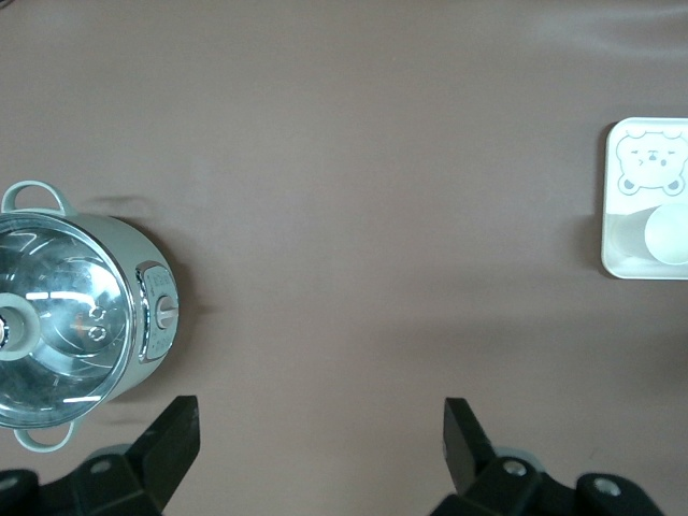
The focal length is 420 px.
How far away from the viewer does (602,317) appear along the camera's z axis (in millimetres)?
589

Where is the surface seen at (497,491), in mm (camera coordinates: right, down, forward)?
(34, 53, 95)

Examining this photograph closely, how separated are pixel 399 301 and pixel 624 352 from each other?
330mm

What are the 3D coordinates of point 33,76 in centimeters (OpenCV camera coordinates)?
(-43.7, -25.9, 57.7)

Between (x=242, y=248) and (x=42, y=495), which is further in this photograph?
(x=242, y=248)

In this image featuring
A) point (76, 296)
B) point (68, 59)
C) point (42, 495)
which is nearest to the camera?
point (42, 495)

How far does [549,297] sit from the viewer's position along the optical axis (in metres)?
0.59

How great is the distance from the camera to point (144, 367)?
505 mm

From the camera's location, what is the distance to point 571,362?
0.59 meters

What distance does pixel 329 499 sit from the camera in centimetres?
60.2

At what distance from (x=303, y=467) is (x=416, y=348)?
23.7 centimetres

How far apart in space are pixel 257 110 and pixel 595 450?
2.244 ft

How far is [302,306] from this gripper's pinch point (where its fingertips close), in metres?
0.43

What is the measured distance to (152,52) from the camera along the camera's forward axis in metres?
0.57

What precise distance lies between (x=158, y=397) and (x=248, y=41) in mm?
519

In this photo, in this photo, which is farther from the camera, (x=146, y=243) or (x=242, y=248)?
(x=242, y=248)

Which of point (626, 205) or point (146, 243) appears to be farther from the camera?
point (626, 205)

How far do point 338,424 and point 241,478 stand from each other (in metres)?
0.16

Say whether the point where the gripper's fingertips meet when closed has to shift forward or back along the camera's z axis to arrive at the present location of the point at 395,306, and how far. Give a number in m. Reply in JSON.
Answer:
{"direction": "forward", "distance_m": 0.425}

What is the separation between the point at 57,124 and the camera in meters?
0.58

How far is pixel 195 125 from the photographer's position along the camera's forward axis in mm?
579

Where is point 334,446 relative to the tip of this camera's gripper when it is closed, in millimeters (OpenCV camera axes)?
(-8, 203, 434)

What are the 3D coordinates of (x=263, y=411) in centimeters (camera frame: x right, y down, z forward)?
(-12.0, 21.4, 59.7)

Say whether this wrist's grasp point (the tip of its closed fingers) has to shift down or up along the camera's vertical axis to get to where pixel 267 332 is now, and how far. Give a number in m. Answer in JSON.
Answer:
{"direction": "down", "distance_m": 0.037}

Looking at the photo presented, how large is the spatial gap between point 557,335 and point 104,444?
2.203 ft

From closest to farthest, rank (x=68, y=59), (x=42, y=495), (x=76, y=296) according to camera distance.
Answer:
(x=42, y=495)
(x=76, y=296)
(x=68, y=59)

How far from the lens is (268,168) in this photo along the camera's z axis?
0.58 meters
